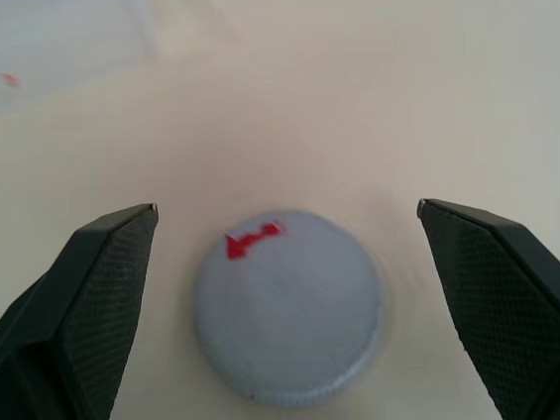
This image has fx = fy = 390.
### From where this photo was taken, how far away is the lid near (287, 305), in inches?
roughly 3.9in

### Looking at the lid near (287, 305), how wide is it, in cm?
roughly 4.9cm

